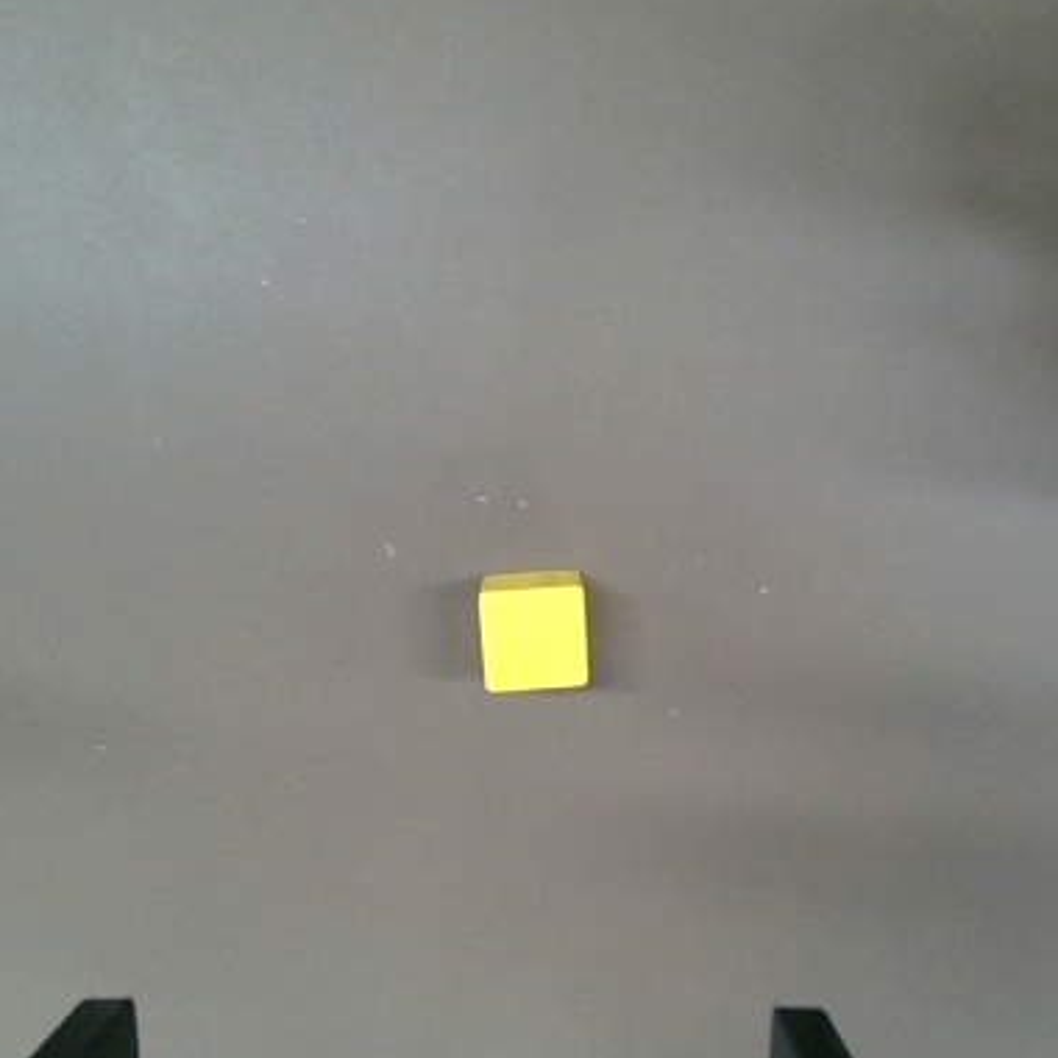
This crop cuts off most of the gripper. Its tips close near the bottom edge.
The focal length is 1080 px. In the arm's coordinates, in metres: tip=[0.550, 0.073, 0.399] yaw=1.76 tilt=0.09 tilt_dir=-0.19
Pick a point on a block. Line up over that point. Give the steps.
Block: pixel (530, 636)
Where the gripper would land: (529, 621)
Error right in the picture: about 0.000 m
Error up in the picture: about -0.007 m
Picture right, in the arm's axes = (cos(yaw), sin(yaw)) = (cos(1.76), sin(1.76)) = (-0.188, 0.982)
Picture up, in the arm's axes = (-sin(yaw), cos(yaw)) = (-0.982, -0.188)
Move = error right * picture right + error up * picture up = 0.000 * (-0.188, 0.982) + (-0.007) * (-0.982, -0.188) = (0.007, 0.001) m
New position = tip + move = (0.550, 0.073) + (0.007, 0.001) = (0.557, 0.074) m
Distance to move = sqrt(0.007^2 + 0.001^2) = 0.007 m
Already lined up (within 0.02 m)? 0.007 < 0.02, so yes
